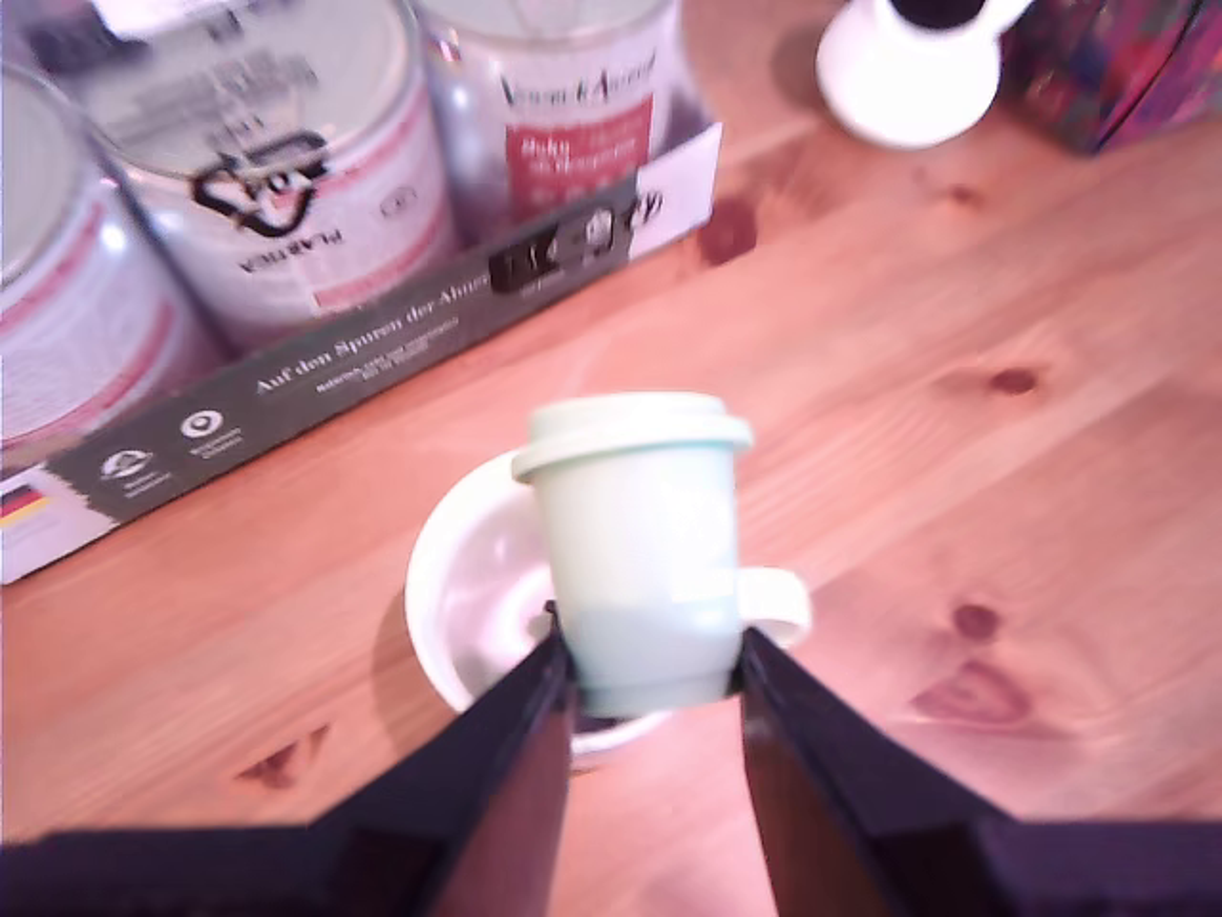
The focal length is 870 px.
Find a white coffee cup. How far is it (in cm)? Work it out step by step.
Pixel: (631, 472)
Edge pixels: (618, 394), (710, 700)
Span in the image = sqrt((710 - 618)^2 + (700 - 394)^2) = 320 px
Physical span ≈ 4.3 cm
Distance = focal length * physical span / span in the image = 870 * 4.3 / 320 = 11.7 cm
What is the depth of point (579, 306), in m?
0.361
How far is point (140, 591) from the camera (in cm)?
29.9
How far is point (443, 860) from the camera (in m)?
0.075
